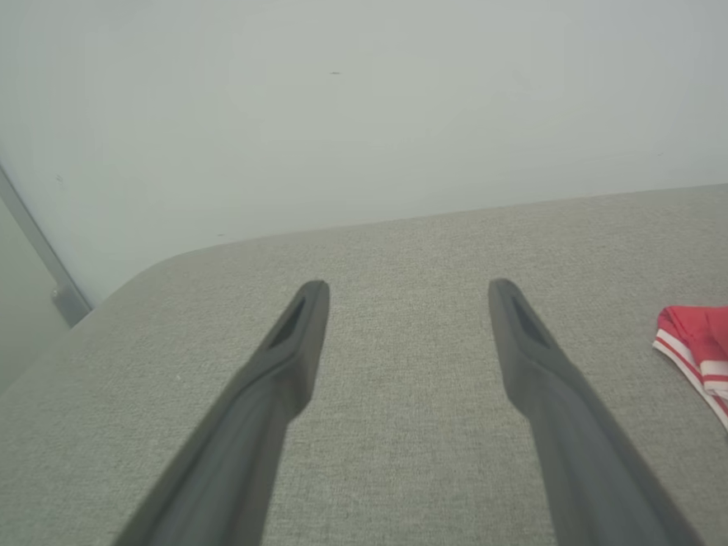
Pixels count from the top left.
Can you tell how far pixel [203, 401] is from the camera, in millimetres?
290 mm.
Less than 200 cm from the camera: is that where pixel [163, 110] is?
Yes.
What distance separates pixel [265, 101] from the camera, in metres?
0.630 m.
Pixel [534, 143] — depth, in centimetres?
59.4 cm.
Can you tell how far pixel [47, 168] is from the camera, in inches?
30.0 in.
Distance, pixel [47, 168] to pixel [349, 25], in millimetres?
593 mm.
